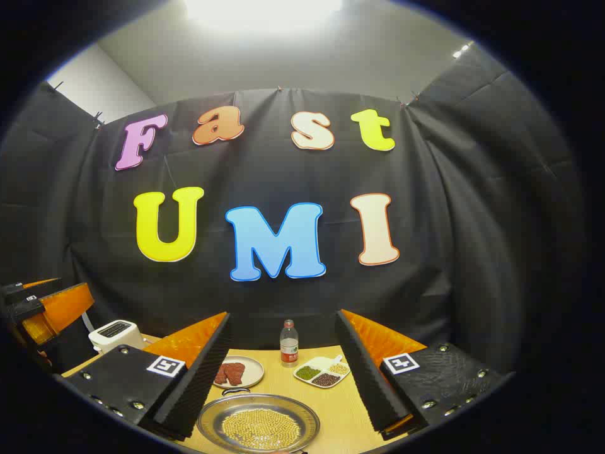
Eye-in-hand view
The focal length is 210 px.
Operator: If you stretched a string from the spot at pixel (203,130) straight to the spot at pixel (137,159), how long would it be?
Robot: 362 millimeters
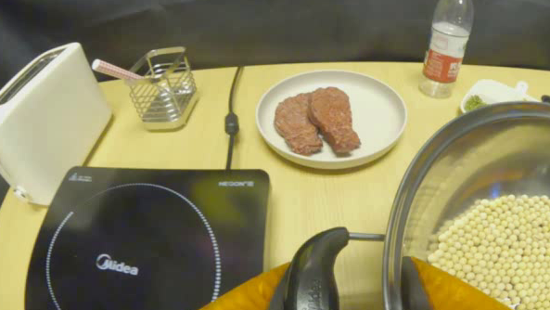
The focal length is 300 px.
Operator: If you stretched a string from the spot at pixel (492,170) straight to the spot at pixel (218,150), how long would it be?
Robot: 340 millimeters
